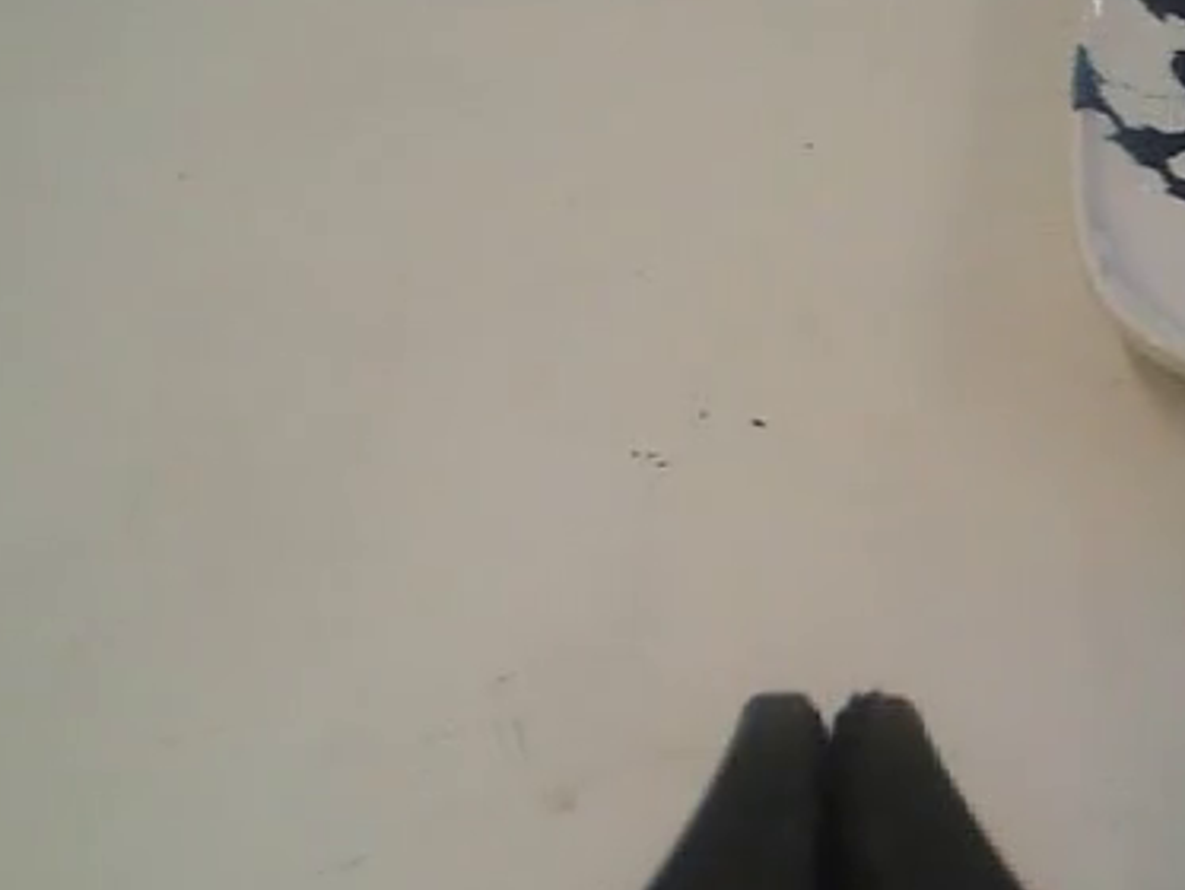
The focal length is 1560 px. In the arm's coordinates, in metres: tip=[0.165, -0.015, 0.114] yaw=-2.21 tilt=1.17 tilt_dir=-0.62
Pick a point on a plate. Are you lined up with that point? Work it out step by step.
Plate: pixel (1164, 322)
Going straight down, the gripper lands: below the picture
Offset right in the picture ≈ 0.062 m
Offset up in the picture ≈ 0.166 m
Picture right, in the arm's axes = (cos(yaw), sin(yaw)) = (cos(-2.21), sin(-2.21)) = (-0.597, -0.803)
Picture up, in the arm's axes = (-sin(yaw), cos(yaw)) = (0.803, -0.597)
Move = offset right × picture right + offset up × picture up = 0.062 × (-0.597, -0.803) + 0.166 × (0.803, -0.597) = (0.096, -0.149) m
Goal = tip + move = (0.165, -0.015) + (0.096, -0.149) = (0.261, -0.164) m
Length of the move = √(0.096² + (-0.149)²) = 0.177 m
Lined up (within 0.02 m)? 0.177 ≥ 0.02, so no
